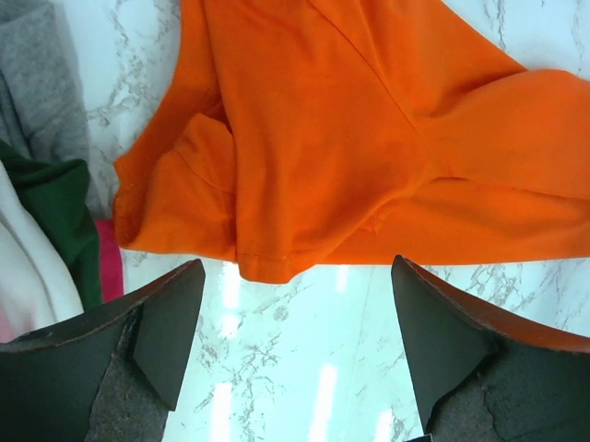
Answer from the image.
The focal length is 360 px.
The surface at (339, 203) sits 0.249 meters from the camera.
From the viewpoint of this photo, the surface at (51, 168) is 0.152 meters away.
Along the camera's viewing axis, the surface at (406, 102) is 0.248 meters out.
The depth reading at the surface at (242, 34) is 0.201 meters.
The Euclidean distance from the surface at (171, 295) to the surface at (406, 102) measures 0.206 meters.
